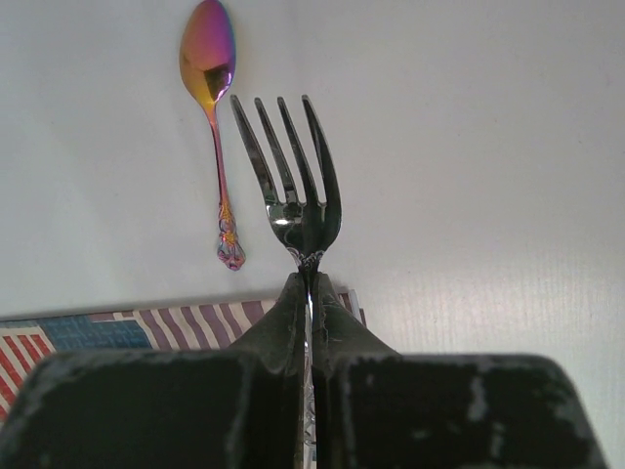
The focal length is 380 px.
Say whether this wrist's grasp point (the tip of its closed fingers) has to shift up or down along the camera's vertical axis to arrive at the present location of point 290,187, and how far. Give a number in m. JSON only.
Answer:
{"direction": "up", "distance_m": 0.036}

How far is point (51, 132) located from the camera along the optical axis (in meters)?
0.259

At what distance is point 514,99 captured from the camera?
0.633 feet

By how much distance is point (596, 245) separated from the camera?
212mm

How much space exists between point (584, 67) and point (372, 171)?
0.372ft

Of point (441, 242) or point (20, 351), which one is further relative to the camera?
point (20, 351)

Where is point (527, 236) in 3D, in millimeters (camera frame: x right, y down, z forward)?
(123, 1, 219)

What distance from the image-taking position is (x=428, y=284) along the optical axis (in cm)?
24.4

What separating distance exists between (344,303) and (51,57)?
245mm

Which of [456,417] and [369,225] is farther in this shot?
[369,225]

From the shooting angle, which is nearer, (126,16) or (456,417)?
(456,417)

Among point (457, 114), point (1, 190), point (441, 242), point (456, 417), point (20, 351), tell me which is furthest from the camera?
point (20, 351)

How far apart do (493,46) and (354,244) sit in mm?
131

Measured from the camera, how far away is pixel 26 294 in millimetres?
328

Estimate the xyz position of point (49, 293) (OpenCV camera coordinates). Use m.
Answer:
(-0.228, 0.050, 0.322)

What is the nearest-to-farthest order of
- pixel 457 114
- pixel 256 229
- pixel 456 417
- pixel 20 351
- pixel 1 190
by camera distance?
pixel 456 417 < pixel 457 114 < pixel 256 229 < pixel 1 190 < pixel 20 351

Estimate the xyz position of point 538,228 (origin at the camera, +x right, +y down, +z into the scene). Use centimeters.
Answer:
(12.7, -0.4, 21.5)

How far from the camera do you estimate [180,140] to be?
0.790 feet

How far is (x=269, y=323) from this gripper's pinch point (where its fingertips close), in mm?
56

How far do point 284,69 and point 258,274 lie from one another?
134 millimetres

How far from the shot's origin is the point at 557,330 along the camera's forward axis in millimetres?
237

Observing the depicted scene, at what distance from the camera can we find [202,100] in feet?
0.705

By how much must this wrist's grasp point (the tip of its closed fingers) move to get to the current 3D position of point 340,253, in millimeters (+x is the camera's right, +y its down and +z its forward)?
(18, -7, 99)

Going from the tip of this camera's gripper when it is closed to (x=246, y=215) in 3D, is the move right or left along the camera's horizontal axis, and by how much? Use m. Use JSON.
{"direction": "left", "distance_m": 0.043}

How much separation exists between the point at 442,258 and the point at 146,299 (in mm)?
225

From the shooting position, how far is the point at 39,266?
312mm

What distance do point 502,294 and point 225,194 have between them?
18.6 centimetres
